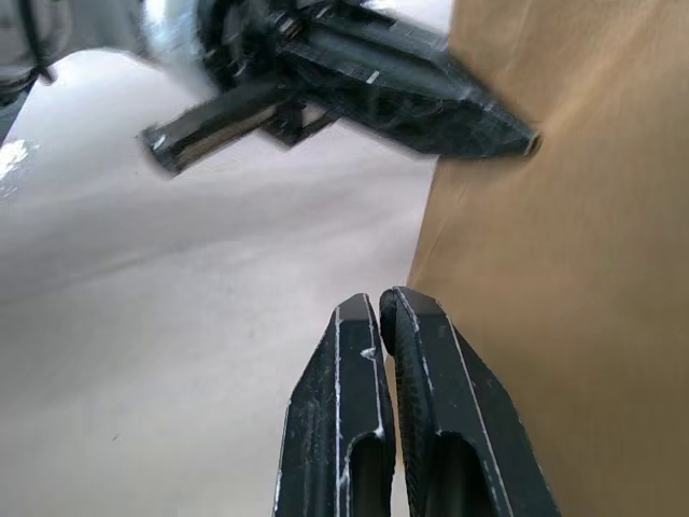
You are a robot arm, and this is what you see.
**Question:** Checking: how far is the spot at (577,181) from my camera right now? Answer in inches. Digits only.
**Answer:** 3.5

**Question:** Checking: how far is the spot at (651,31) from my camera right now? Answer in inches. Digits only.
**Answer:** 3.0

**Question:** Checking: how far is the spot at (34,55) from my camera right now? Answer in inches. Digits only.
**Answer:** 6.9

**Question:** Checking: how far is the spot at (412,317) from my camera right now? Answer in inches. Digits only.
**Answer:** 3.1

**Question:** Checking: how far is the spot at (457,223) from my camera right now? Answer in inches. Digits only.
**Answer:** 4.8

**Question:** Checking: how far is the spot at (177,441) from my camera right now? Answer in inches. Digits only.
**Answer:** 6.4

